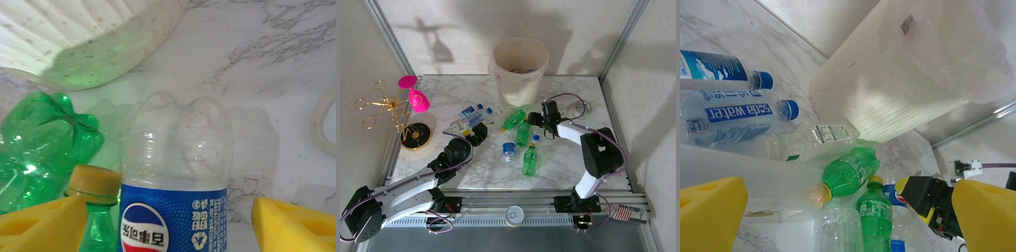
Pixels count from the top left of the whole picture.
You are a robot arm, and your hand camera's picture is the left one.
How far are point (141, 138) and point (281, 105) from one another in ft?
0.31

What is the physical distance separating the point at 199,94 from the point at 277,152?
0.07 metres

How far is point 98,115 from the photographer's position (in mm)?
177

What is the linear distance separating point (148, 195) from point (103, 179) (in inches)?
1.52

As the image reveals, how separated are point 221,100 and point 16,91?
0.21 meters

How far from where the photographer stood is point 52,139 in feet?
0.40

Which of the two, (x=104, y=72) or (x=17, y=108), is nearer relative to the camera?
(x=17, y=108)

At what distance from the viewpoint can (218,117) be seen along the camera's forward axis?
145 mm

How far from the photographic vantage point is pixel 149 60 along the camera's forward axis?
0.567ft

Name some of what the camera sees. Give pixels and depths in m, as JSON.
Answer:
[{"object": "blue Pepsi label", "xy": [176, 215], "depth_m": 0.085}]

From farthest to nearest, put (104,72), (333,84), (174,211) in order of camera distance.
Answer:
(104,72) → (333,84) → (174,211)

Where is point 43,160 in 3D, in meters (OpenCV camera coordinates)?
(-0.072, 0.019, 0.119)

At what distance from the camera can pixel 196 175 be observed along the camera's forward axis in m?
0.09

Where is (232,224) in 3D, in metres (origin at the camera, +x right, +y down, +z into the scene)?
(0.041, 0.060, 0.128)

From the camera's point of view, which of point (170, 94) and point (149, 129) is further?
point (170, 94)

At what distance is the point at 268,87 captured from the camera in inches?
5.48

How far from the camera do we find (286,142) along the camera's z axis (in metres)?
0.13

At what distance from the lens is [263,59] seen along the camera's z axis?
5.67 inches
